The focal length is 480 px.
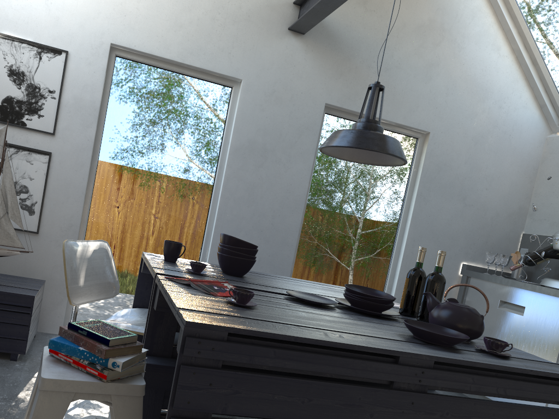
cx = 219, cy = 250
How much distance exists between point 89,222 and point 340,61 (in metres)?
2.33

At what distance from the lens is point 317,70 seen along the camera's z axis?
12.2 feet

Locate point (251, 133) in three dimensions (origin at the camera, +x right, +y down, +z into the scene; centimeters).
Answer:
(25, -89, 366)

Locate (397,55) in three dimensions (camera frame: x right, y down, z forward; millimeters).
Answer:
(1450, -1578, 3864)

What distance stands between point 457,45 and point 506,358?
3216 millimetres

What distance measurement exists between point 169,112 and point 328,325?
243cm

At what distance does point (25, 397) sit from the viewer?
241cm

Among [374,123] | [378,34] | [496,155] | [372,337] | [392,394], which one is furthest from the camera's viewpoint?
[496,155]

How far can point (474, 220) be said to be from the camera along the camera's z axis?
422 cm

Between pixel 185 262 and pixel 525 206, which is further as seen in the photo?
pixel 525 206

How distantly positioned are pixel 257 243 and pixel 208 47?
1.51 meters

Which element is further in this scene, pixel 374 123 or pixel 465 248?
pixel 465 248

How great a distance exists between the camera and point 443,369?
1.54 m

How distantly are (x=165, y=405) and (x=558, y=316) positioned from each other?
287 centimetres

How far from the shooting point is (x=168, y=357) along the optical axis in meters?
2.09

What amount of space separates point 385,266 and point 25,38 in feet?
10.8

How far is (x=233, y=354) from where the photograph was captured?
1.34 metres

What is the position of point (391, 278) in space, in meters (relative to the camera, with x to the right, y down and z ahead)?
(1.48, 0.25, 4.15)

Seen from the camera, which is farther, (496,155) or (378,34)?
(496,155)

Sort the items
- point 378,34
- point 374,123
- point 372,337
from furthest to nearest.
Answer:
point 378,34 → point 374,123 → point 372,337

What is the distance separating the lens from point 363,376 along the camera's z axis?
1447mm

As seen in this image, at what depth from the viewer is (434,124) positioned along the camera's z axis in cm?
402

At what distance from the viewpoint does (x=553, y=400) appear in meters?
1.63
